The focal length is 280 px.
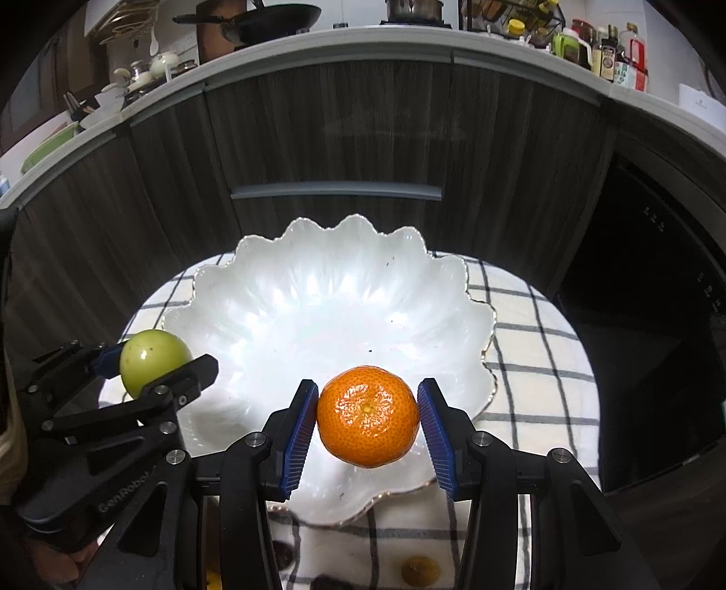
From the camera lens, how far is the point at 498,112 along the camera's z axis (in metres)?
0.433

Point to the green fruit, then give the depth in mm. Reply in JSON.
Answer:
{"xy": [151, 360], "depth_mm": 111}

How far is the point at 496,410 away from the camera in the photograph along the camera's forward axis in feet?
0.716

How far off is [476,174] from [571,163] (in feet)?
0.829

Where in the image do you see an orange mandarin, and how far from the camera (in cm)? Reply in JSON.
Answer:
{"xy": [367, 417], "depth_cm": 10.1}

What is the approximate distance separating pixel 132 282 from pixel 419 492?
41.28 inches

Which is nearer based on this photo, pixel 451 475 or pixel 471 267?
pixel 451 475

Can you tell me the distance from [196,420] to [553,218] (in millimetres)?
814

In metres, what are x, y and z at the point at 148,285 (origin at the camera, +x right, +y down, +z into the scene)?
(-0.817, -0.099, 0.808)

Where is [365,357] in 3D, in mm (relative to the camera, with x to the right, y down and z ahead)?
(-1, 41, 253)

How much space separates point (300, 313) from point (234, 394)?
108 millimetres

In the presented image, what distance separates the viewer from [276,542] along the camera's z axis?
0.493 feet

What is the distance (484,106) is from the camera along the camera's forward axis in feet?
1.417

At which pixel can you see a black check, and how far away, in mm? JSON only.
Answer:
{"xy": [546, 345], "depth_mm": 257}

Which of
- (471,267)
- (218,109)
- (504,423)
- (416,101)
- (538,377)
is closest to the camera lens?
(504,423)

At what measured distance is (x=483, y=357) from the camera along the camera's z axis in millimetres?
185

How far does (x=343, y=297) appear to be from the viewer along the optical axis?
30.0cm

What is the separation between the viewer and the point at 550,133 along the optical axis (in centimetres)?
42.7

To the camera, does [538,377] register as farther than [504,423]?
Yes

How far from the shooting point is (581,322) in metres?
0.580
